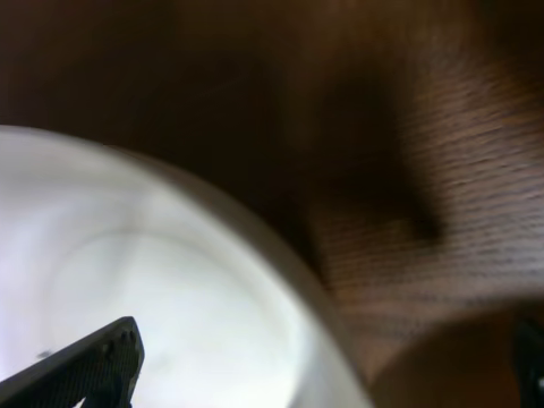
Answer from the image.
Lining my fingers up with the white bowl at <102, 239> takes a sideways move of 8.9 cm to the left.
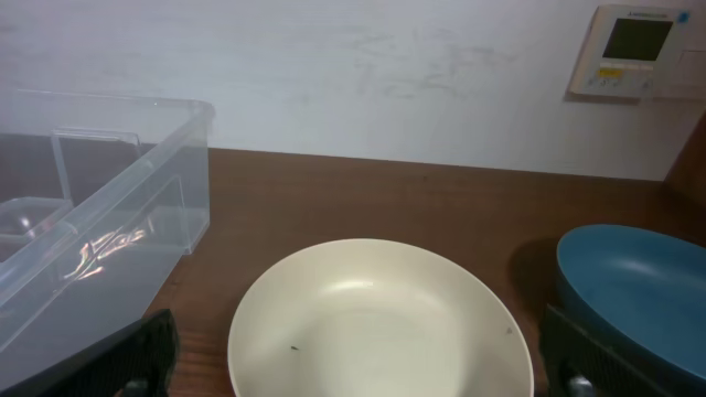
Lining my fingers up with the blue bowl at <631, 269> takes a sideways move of 30.8 cm to the right.
